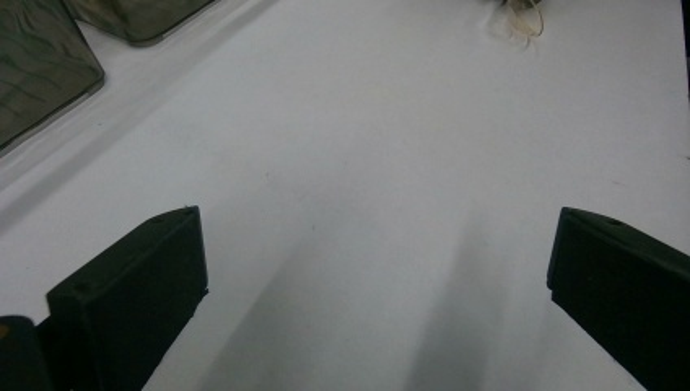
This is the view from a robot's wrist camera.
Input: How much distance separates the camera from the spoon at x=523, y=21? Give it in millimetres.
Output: 224 millimetres, roughly.
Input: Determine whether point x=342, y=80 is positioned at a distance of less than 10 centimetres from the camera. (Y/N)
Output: N
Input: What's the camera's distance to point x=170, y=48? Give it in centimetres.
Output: Roughly 18.7 centimetres from the viewpoint.
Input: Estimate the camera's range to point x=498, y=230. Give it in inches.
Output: Point x=498, y=230 sits about 5.4 inches away.
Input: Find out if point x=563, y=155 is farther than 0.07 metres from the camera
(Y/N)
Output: Y
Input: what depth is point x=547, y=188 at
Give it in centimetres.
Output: 15.2 centimetres, roughly.
